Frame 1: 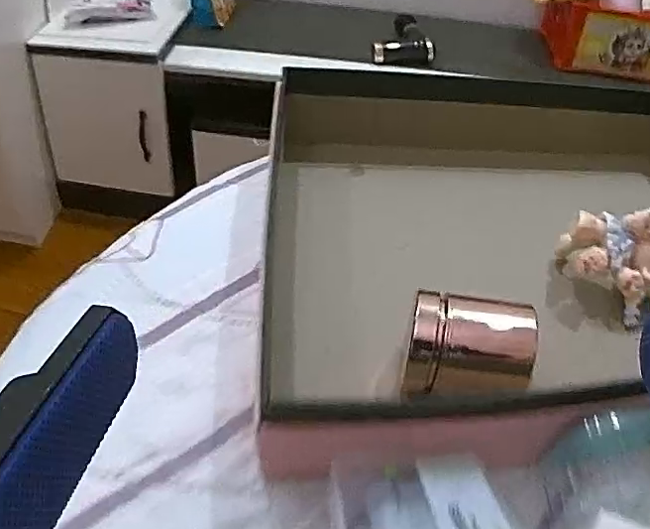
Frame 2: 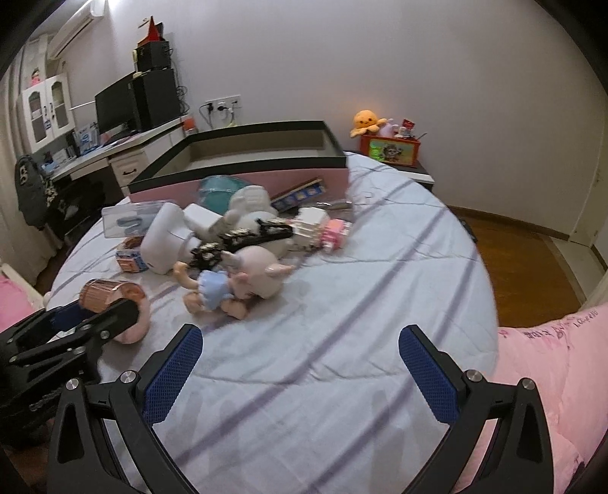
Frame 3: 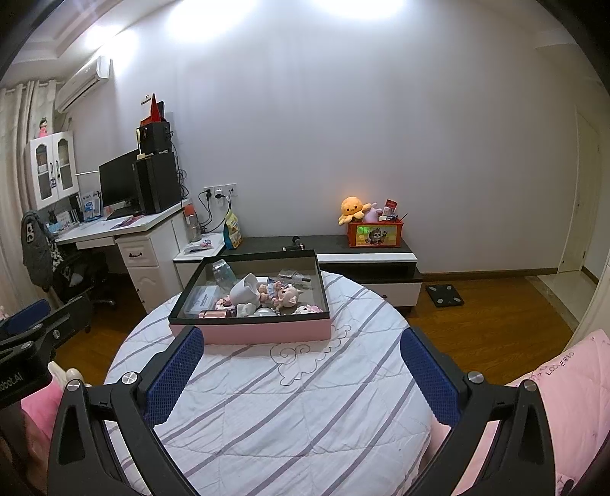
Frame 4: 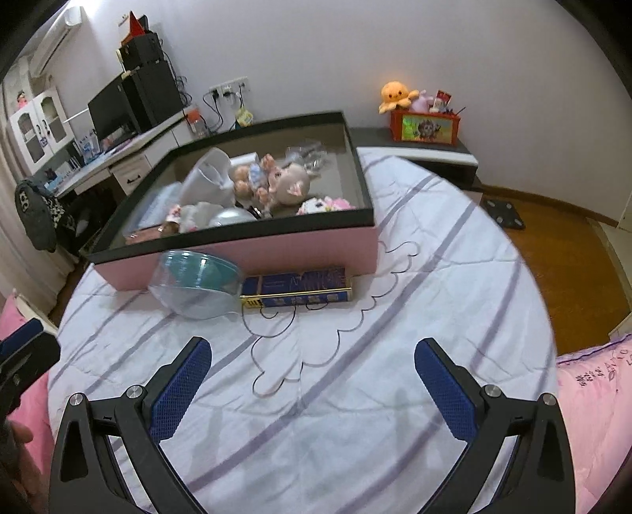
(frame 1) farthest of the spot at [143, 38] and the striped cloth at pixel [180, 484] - the spot at [143, 38]
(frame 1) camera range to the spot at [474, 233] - 34.9 centimeters
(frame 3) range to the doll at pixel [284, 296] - 43.7 centimeters
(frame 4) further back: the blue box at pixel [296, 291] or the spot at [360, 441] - the blue box at pixel [296, 291]
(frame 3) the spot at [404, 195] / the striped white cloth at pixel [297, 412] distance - 150.6 centimeters
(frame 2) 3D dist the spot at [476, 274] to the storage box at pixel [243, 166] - 26.2 centimeters
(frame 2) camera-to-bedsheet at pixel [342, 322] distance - 15.4 centimeters
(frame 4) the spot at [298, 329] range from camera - 16.0 centimeters
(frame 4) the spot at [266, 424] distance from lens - 12.2 centimeters
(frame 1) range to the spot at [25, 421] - 8.0 centimeters
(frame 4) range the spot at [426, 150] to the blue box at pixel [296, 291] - 105.6 centimeters
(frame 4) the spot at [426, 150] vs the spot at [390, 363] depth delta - 76.8 centimeters
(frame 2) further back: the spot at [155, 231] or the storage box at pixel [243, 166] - the storage box at pixel [243, 166]
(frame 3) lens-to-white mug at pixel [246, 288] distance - 40.6 centimeters
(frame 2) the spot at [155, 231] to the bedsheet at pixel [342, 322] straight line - 17.0 centimeters
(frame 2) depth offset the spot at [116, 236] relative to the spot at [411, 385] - 6.8 centimeters
